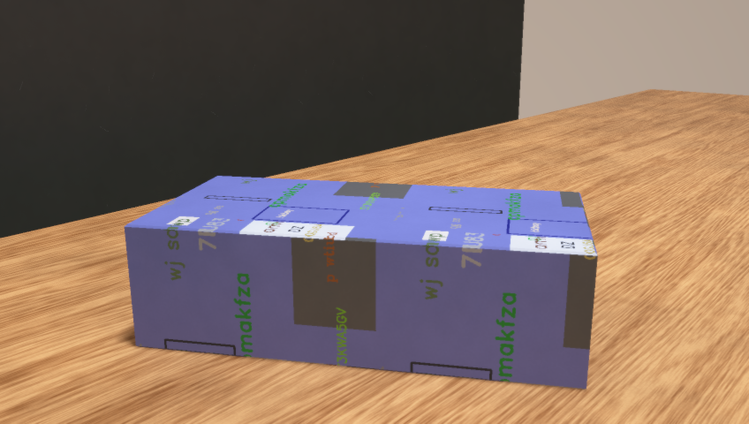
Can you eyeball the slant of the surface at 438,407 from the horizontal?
0°
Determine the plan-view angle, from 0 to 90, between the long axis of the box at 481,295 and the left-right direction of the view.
12°
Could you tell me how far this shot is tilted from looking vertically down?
74°
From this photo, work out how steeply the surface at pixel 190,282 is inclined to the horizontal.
90°
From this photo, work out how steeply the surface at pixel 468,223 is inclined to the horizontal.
0°
